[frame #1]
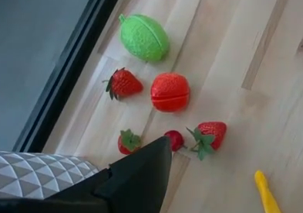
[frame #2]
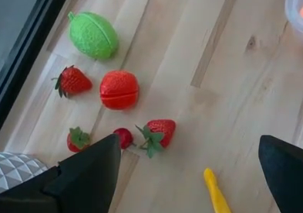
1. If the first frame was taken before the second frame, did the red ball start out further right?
yes
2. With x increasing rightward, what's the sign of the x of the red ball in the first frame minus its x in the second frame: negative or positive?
positive
